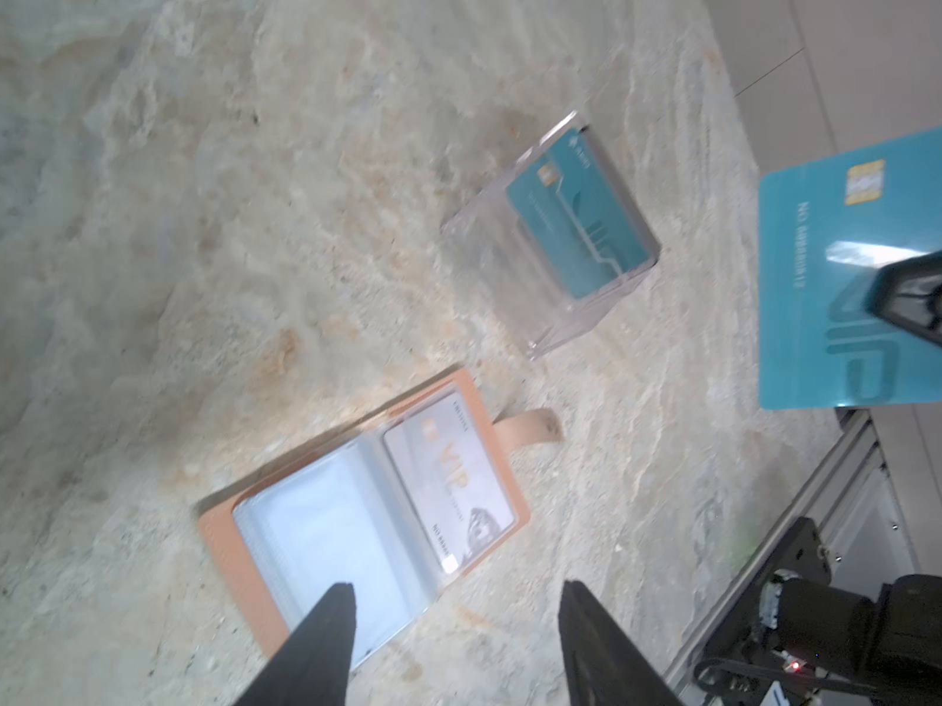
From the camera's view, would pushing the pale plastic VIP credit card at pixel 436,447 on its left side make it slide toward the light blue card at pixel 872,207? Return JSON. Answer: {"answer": "yes"}
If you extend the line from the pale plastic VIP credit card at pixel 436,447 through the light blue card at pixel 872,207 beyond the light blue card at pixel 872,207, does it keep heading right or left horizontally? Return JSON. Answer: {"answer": "right"}
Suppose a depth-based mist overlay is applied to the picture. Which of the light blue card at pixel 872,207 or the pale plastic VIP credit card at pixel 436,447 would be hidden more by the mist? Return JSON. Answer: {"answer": "the pale plastic VIP credit card"}
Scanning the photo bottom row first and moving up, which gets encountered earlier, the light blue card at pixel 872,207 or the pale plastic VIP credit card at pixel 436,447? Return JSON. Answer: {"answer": "the pale plastic VIP credit card"}
